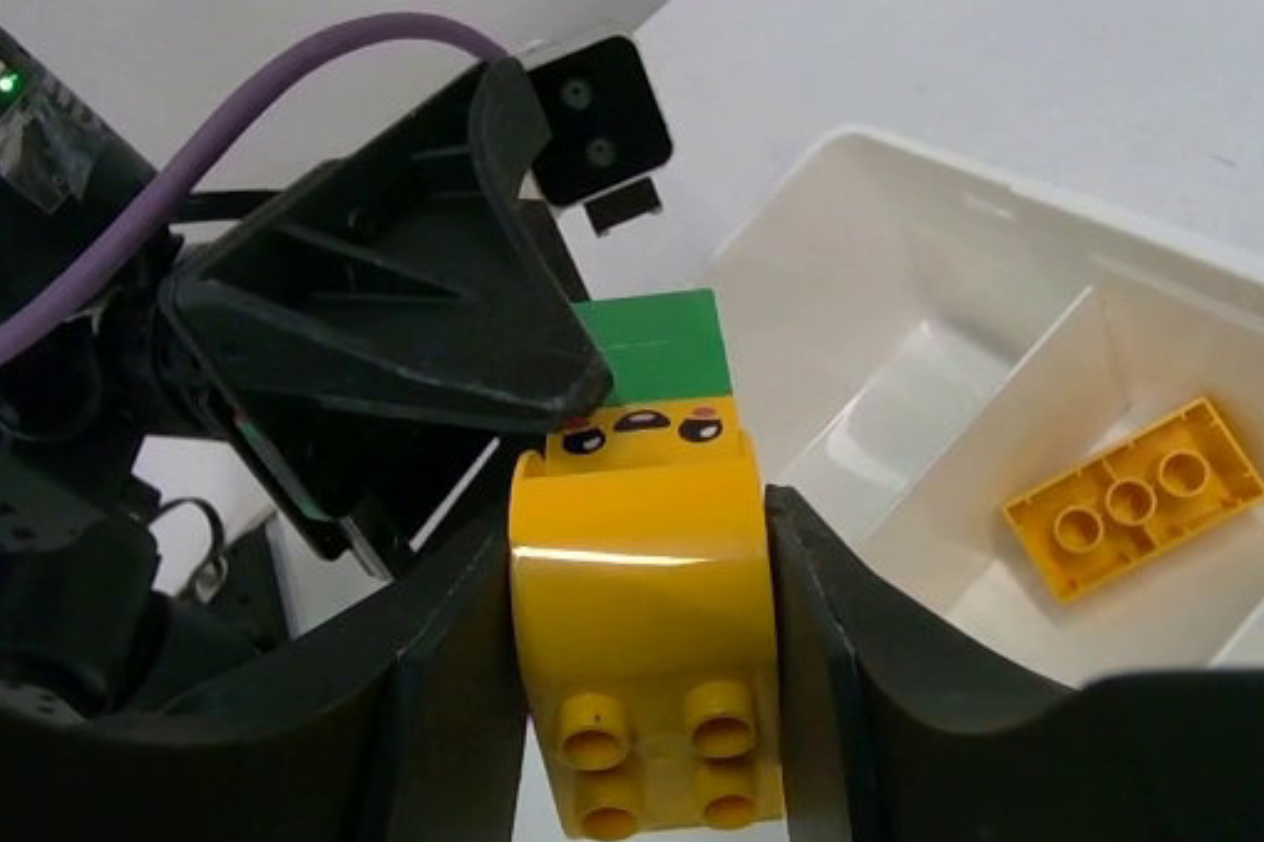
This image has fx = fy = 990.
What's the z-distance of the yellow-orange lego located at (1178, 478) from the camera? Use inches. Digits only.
10.7
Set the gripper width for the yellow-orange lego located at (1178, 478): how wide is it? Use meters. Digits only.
0.031
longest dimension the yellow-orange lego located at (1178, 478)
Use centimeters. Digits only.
6.3
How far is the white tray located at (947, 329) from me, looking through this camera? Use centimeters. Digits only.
37.2
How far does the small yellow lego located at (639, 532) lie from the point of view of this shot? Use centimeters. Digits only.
12.8
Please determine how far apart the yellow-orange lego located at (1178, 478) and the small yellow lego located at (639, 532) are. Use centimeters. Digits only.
20.4
